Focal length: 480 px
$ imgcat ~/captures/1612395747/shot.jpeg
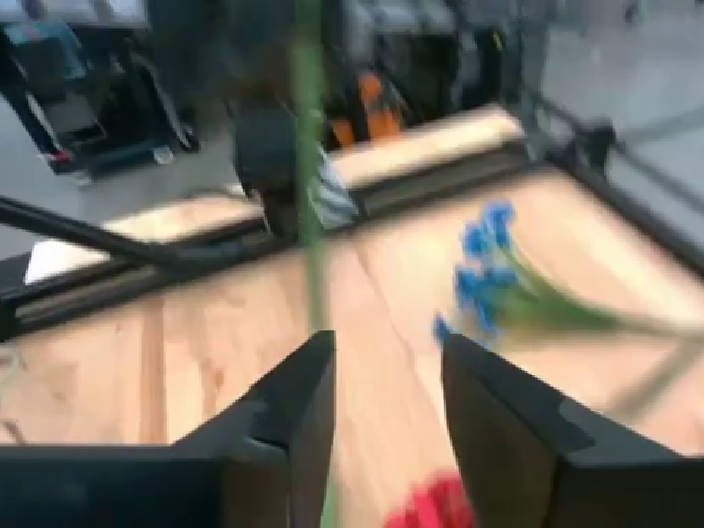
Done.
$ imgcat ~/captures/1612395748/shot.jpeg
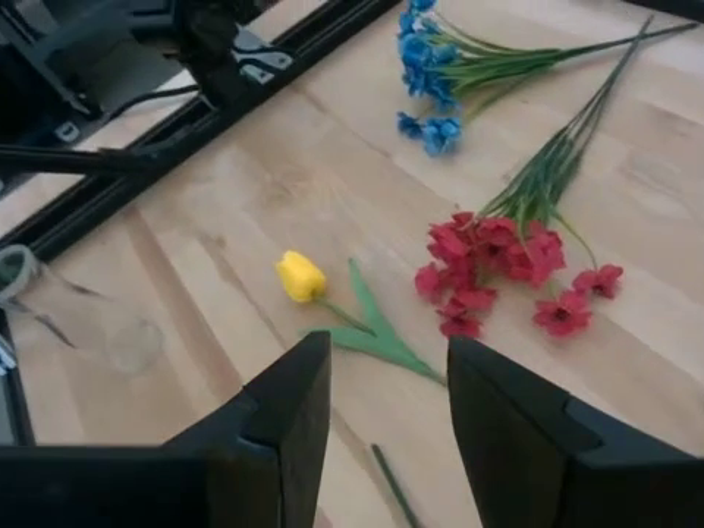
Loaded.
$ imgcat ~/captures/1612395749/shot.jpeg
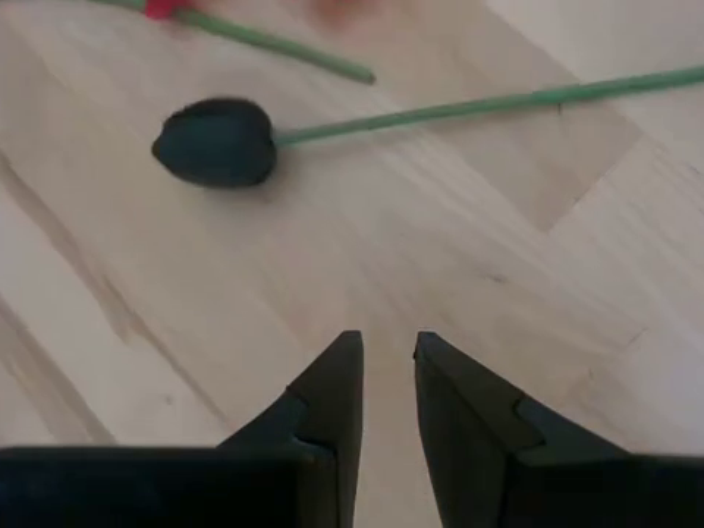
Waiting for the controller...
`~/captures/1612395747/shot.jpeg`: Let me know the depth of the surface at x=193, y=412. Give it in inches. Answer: 17.3 inches
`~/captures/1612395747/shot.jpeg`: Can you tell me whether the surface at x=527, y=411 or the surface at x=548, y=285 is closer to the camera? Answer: the surface at x=527, y=411
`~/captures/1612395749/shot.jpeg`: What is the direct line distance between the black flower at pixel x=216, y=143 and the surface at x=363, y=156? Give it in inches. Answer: 2.2 inches
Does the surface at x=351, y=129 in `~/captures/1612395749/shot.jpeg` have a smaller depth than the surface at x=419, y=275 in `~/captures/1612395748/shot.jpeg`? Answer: yes
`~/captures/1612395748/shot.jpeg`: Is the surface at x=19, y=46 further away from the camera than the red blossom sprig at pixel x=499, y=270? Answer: yes
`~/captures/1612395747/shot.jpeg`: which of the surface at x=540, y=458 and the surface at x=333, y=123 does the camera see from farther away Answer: the surface at x=333, y=123
